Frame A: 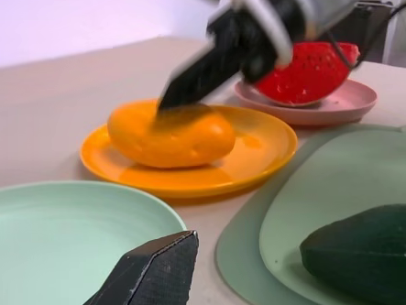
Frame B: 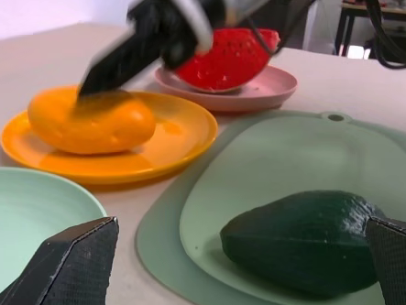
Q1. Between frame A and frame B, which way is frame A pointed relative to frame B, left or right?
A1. left

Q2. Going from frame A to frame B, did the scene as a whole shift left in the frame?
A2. yes

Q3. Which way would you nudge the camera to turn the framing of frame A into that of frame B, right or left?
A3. right

